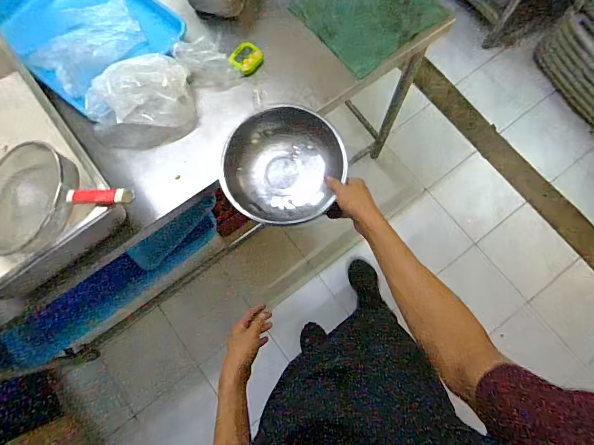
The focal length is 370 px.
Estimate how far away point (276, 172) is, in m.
0.637
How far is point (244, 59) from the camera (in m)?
0.829
